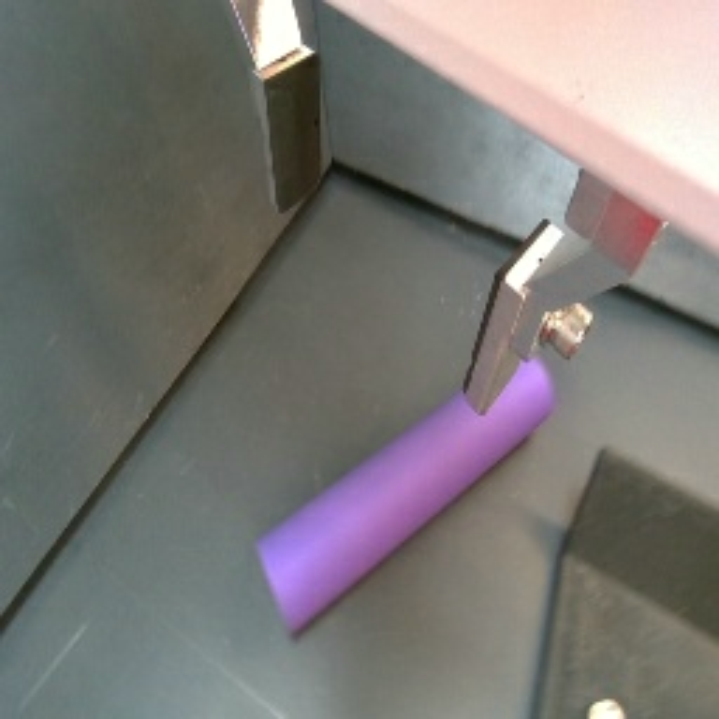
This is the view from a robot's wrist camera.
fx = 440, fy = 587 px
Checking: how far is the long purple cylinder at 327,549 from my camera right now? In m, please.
~0.176 m

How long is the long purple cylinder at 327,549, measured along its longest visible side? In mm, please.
~149 mm

